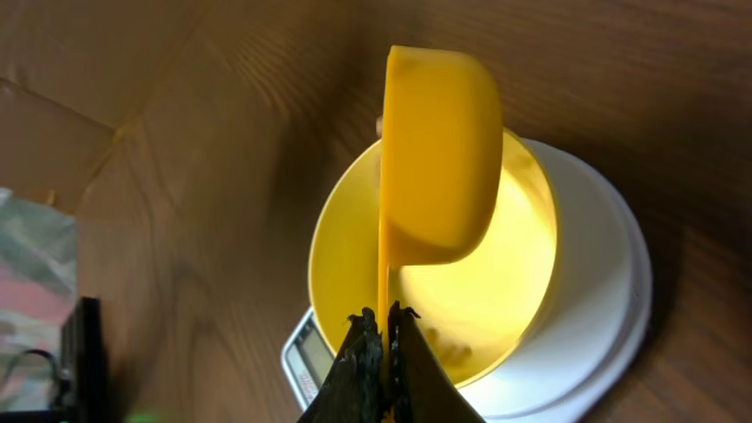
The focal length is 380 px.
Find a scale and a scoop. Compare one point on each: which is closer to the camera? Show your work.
Scale: at (568, 363), depth ~ 15.1 cm
Scoop: at (442, 133), depth ~ 8.8 cm
Depths: 8.8 < 15.1
Closer to the camera: scoop
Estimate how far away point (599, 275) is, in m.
0.154
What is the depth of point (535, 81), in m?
0.250
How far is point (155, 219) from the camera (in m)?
0.534
